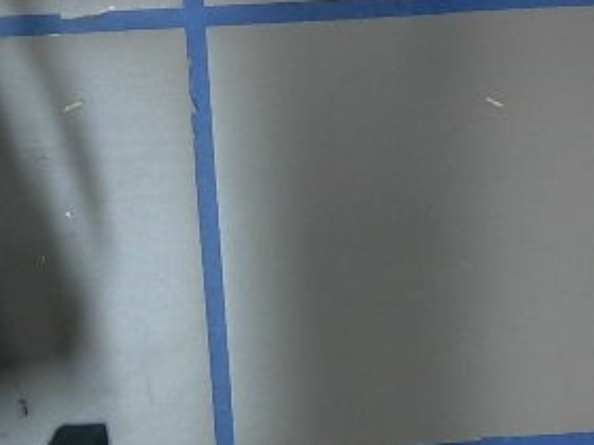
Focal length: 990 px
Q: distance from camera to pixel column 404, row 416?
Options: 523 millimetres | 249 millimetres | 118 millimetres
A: 523 millimetres
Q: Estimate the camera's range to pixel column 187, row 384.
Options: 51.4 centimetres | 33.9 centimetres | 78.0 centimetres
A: 51.4 centimetres
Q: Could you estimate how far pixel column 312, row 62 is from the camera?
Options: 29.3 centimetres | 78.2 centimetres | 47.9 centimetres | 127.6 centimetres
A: 47.9 centimetres
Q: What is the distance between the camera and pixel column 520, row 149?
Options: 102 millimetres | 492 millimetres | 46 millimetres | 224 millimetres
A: 492 millimetres
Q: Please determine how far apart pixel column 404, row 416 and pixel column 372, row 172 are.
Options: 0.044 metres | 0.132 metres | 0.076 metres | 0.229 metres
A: 0.132 metres
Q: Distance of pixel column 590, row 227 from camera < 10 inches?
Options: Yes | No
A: No
